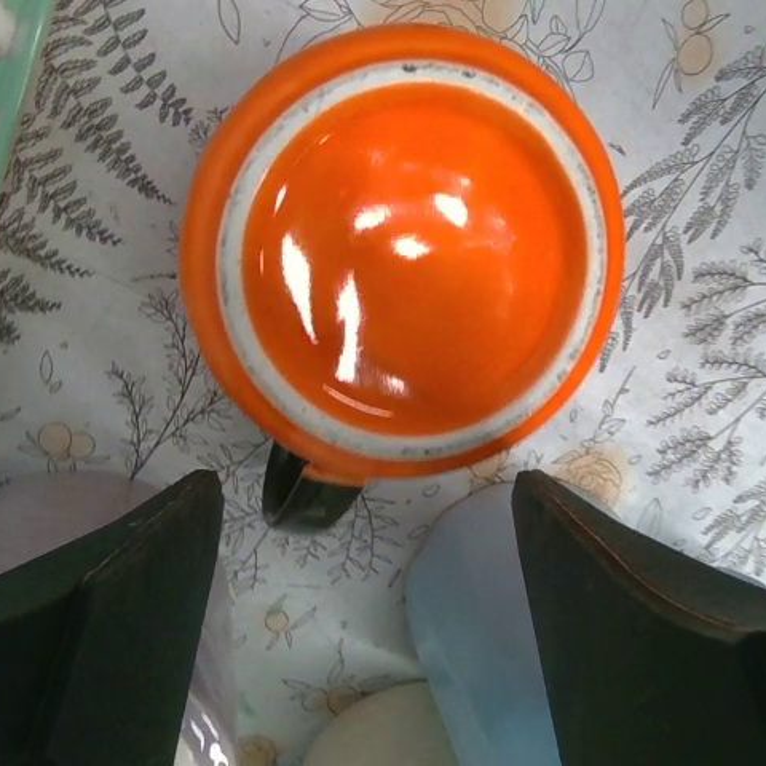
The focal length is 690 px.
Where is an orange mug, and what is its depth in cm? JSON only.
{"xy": [404, 222], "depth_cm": 12.0}
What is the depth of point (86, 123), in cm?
18.1
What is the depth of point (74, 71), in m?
0.177
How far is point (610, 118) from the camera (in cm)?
20.2
